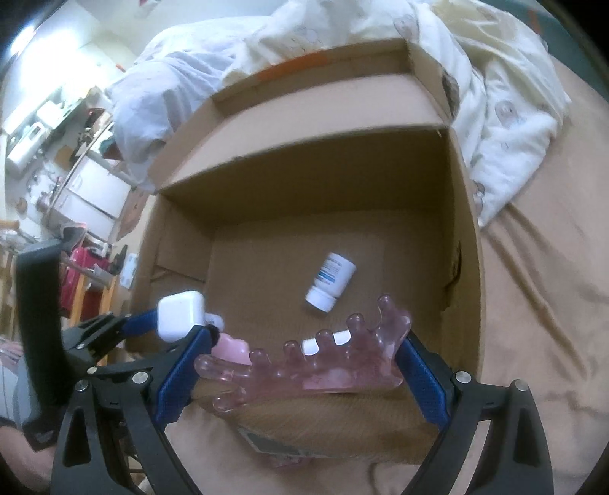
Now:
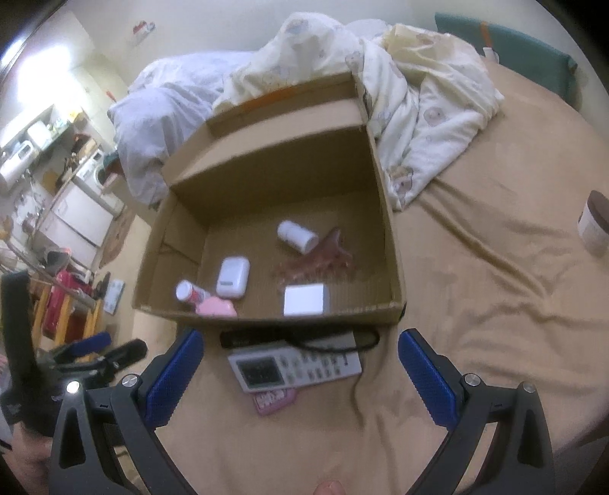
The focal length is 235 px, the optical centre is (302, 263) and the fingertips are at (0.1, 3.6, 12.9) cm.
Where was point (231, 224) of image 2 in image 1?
[245, 233]
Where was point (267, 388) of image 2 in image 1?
[279, 453]
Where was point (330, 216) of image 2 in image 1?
[375, 243]
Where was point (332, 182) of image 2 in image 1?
[382, 197]
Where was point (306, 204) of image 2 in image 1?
[343, 218]
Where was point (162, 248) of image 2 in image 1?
[155, 273]
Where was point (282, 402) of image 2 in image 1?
[296, 466]
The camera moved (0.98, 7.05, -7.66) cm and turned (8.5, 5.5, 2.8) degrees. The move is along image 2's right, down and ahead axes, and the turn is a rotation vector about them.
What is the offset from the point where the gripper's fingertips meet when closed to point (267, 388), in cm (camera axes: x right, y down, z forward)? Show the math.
Same point in image 1: (279, 453)
Lens distortion: too large to triangulate
Depth ~ 20.6 cm
Right of the camera ~ -3.5 cm
Down from the camera ~ 12.2 cm
Offset = (right, down, depth) - fingertips = (-3.5, 12.2, 20.6) - (0.1, 3.6, 12.9) = (-3.6, 8.6, 7.7) cm
Would the fingertips close on that exact spot? no
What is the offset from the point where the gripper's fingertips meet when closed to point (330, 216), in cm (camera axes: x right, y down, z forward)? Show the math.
Same point in image 1: (375, 243)
Lens distortion: small
Corrected for the turn = (375, 243) rotated by (-8.5, -5.5, -2.8) degrees = (351, 275)
Shift in y = 275 - 216 = 59 px
Pixels from centre = 275 - 263 = 12 px
Depth = (focal length * move down - pixels from centre * move ahead) / shift = (235 * 7.05 - 12 * (-7.66)) / 59 = (1656.75 - (-91.92)) / 59 = 1748.67 / 59 = 29.6 cm
Right of the camera ~ 3.5 cm
Down from the camera ~ -6.2 cm
Offset = (right, down, depth) - fingertips = (3.5, -6.2, 29.6) - (0.1, 3.6, 12.9) = (3.4, -9.8, 16.7) cm
Would the fingertips close on that exact spot? no
